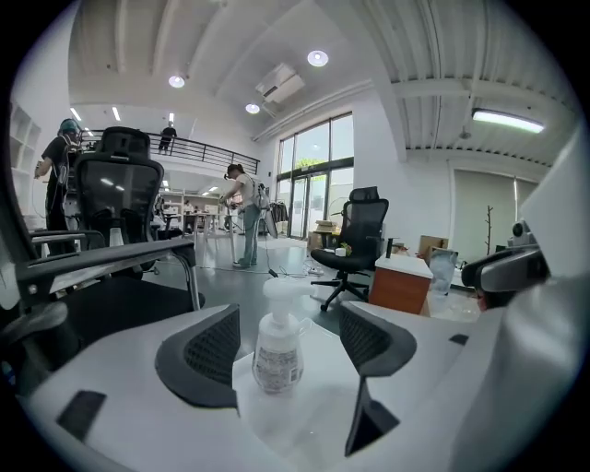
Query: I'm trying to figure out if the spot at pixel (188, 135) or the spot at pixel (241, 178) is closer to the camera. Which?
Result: The spot at pixel (241, 178), by the look of it.
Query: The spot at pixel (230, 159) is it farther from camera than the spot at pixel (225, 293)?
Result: yes
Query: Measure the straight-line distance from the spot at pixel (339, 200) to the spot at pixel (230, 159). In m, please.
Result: Around 4.76m, point to point.
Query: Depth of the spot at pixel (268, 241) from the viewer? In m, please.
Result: Looks like 4.24m.
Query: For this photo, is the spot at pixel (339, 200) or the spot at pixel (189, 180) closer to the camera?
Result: Closer: the spot at pixel (339, 200)
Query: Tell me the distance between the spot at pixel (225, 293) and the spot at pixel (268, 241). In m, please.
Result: Straight line: 3.05m.
